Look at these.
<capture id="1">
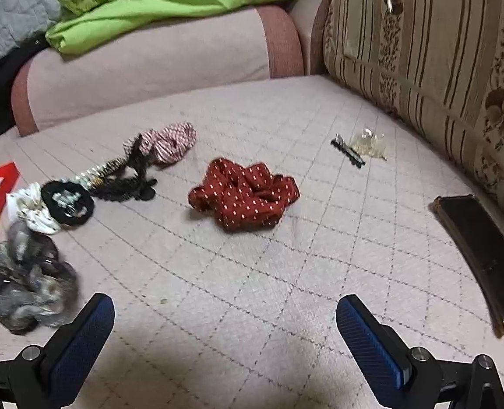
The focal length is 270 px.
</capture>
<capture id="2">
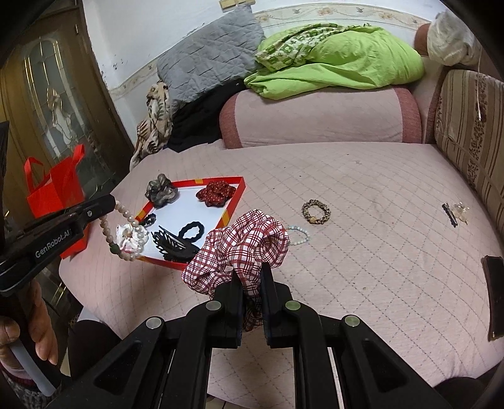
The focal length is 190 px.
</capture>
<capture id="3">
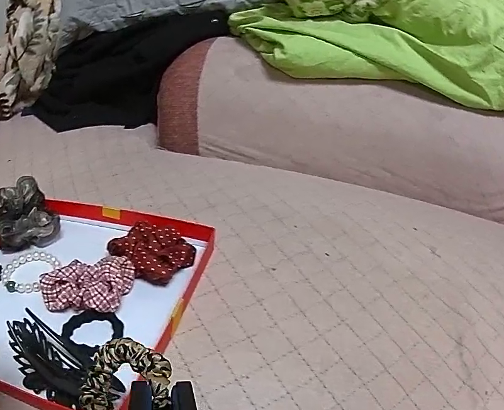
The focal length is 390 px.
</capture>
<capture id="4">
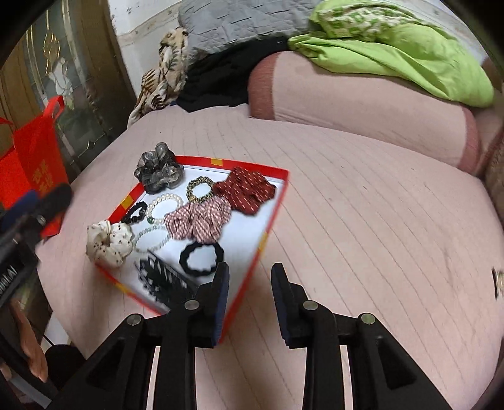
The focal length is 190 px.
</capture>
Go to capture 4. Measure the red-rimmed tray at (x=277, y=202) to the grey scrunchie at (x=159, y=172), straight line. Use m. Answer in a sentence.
They're about 0.208 metres apart.
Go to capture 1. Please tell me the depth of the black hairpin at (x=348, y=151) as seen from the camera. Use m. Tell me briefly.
Close to 0.324 metres.
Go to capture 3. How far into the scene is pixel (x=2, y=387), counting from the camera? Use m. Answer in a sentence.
That's 0.239 metres.
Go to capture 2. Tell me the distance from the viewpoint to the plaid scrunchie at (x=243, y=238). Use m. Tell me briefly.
0.126 metres or so.
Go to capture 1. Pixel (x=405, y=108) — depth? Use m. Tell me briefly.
Close to 0.386 metres.
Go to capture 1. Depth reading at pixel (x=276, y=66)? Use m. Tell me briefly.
Around 0.602 metres.
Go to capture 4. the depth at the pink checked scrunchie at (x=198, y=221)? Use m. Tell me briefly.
Roughly 0.236 metres.
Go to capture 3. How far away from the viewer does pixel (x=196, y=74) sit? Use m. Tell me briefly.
Estimated at 0.701 metres.
